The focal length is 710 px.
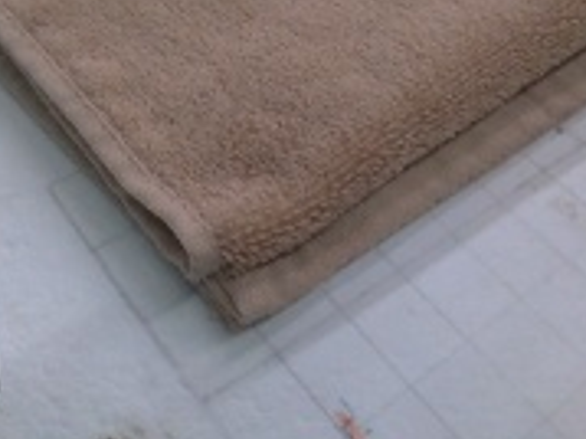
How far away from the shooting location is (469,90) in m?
0.193

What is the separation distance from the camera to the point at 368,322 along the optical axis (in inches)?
6.65

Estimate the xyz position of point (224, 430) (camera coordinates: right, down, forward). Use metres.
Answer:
(-0.015, 0.044, 0.148)

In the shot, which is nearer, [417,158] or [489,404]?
[489,404]

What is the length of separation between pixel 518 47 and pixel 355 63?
0.164ft

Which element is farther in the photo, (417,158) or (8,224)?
(417,158)

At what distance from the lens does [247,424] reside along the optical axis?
0.150m

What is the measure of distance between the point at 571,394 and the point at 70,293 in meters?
0.117

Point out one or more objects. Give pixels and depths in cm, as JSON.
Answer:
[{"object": "towel", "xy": [351, 27], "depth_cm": 20.0}]

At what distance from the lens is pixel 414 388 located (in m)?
0.160

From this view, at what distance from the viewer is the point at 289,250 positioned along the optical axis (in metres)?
0.166

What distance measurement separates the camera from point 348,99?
0.589 ft

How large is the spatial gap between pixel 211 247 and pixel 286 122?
39mm

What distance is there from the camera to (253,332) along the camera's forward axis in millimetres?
163

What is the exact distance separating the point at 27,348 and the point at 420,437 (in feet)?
0.286

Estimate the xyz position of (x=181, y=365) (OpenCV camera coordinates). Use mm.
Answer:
(-25, 32, 156)

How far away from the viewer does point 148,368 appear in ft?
0.506
